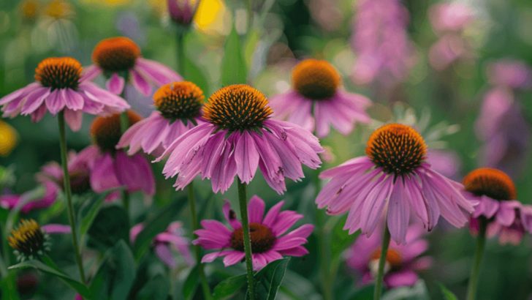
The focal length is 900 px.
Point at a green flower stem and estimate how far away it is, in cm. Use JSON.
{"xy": [69, 194], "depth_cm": 49.1}
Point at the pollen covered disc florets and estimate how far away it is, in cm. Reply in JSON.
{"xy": [237, 107], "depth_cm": 45.0}
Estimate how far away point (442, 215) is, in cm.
46.8
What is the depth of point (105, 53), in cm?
55.9
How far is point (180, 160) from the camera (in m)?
0.434
